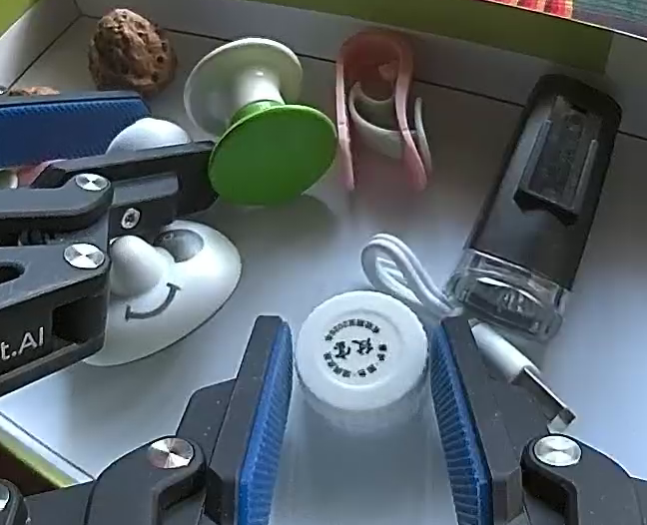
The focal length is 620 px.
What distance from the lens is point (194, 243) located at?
138mm

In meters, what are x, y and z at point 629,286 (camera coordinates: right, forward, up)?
(0.074, 0.136, -0.008)

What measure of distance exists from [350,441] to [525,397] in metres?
0.047

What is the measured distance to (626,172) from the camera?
153 millimetres

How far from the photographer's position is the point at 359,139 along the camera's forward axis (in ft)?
0.545

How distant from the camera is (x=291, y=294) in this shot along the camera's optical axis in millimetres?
149

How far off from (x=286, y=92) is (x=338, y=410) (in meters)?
0.089

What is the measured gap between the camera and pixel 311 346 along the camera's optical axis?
0.392 ft

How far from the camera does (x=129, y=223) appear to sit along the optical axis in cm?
13.0

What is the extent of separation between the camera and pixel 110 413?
0.138m

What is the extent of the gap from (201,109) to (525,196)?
8.5 centimetres

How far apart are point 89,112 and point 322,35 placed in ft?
0.245

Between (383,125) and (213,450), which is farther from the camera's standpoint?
(383,125)

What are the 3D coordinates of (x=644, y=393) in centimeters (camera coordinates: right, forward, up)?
(7.1, 12.3, -3.2)

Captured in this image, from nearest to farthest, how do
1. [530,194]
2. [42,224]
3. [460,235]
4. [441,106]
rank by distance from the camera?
[42,224] → [530,194] → [460,235] → [441,106]

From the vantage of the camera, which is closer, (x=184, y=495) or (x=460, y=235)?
(x=184, y=495)

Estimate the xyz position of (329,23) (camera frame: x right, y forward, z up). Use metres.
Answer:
(0.002, 0.175, 0.072)

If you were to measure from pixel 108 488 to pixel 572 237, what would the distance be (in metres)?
0.104

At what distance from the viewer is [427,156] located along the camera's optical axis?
0.488 ft

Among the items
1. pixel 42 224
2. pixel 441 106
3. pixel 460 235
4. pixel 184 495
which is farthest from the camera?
pixel 441 106

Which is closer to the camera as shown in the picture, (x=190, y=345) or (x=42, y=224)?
(x=42, y=224)

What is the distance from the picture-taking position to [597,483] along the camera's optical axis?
72mm

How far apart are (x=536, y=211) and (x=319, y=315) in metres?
0.052
